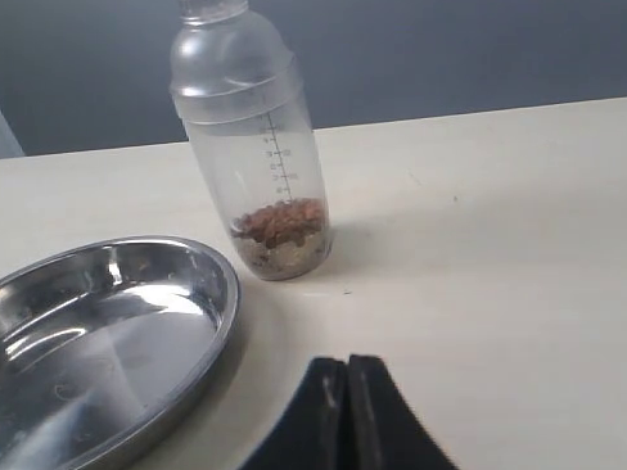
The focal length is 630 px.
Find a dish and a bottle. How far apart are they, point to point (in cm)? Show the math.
Dish: pixel (71, 362), depth ≈ 40.8 cm
Bottle: pixel (249, 145), depth ≈ 38.5 cm
Gap across the image ≈ 18.0 cm
Depth gap = 40.8 - 38.5 = 2.3 cm
Distance = √(gap across the image² + depth gap²) = √(18.0² + 2.3²) = 18.1 cm
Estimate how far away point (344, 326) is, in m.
0.390
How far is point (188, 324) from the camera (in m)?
0.415
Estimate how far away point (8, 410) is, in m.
0.386
